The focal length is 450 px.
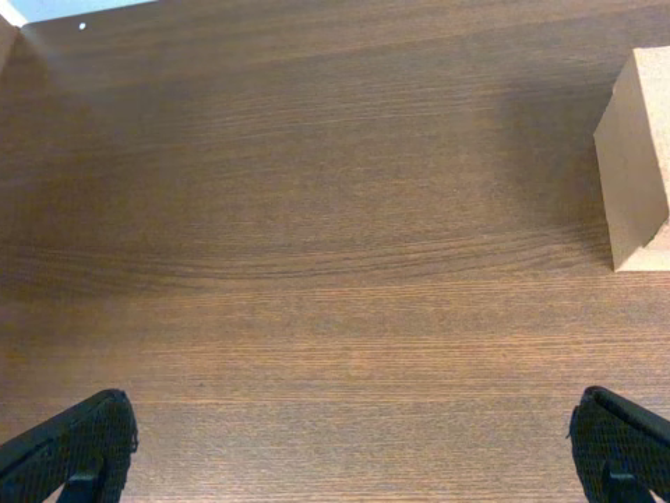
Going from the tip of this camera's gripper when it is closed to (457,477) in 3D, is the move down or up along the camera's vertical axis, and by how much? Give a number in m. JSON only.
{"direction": "down", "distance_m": 0.126}

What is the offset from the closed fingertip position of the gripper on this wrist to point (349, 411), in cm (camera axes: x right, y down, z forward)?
(0.7, 9.0, 25.6)

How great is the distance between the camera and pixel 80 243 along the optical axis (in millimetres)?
481

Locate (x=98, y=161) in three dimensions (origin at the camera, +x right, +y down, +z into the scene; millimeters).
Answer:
(-265, -101, 524)

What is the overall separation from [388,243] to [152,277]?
228mm

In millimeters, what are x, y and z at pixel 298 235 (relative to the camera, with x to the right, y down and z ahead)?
(-34, -15, 424)

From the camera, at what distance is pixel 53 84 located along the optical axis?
60.0 cm

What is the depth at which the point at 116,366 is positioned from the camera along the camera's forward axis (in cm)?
41.5

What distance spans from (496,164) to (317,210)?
170mm

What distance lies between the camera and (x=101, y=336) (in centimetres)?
43.1

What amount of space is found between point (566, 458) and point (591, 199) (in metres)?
0.208

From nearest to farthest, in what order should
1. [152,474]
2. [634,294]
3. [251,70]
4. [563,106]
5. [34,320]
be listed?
[634,294]
[152,474]
[563,106]
[34,320]
[251,70]

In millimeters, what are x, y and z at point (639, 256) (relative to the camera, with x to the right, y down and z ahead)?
(219, 4, 311)

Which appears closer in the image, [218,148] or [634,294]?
[634,294]

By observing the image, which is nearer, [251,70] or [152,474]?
[152,474]

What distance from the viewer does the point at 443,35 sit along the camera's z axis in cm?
48.1

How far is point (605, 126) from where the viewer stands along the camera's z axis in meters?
0.358

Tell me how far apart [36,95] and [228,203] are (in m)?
0.345

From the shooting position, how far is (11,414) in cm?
42.1

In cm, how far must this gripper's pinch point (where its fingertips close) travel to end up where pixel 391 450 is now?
26.6

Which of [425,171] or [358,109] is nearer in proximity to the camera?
[425,171]

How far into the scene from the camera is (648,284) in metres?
0.334

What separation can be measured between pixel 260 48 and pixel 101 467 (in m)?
0.533

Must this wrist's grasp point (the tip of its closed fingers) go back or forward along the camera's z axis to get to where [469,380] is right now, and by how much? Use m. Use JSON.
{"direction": "forward", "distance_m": 0.243}

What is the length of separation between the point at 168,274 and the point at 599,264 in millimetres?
381

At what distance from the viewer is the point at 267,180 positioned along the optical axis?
45.7cm

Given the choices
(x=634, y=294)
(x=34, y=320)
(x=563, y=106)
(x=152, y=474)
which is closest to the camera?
(x=634, y=294)
